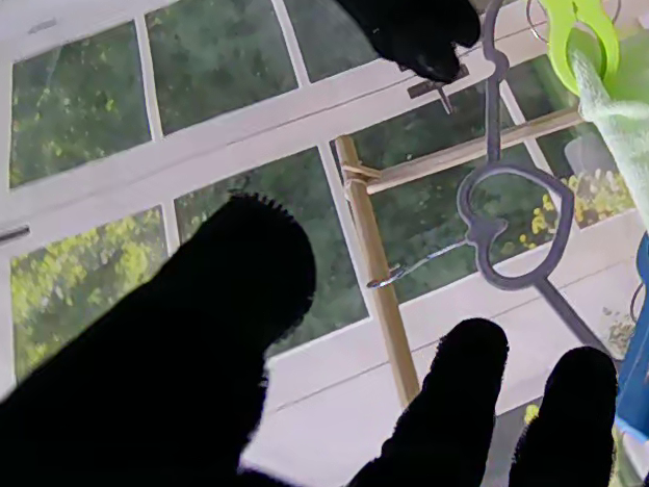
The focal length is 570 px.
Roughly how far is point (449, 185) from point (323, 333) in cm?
20.1

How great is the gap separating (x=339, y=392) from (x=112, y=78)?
498mm

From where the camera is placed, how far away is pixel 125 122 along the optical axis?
0.764 m

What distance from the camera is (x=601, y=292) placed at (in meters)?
0.521

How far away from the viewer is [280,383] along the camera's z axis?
59.5 cm

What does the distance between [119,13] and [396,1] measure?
2.391ft

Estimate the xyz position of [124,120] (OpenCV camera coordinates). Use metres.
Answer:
(-0.232, -0.151, 0.766)

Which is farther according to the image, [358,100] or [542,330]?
[358,100]

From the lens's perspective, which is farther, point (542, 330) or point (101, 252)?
point (101, 252)

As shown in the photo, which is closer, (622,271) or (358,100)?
(622,271)

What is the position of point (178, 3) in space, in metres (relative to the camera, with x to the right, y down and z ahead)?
(-0.182, -0.312, 0.797)

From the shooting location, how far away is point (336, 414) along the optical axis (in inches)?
22.18

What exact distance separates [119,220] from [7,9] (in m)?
0.389

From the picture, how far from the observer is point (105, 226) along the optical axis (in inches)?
28.54

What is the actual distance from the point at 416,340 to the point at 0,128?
1.961 ft

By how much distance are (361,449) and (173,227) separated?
32.4 centimetres

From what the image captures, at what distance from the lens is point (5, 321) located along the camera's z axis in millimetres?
725

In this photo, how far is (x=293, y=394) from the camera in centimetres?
58.4

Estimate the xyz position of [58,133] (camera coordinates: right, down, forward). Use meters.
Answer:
(-0.311, -0.136, 0.791)

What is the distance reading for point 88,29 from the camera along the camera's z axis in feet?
2.733

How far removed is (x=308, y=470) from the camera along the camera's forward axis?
0.560 m
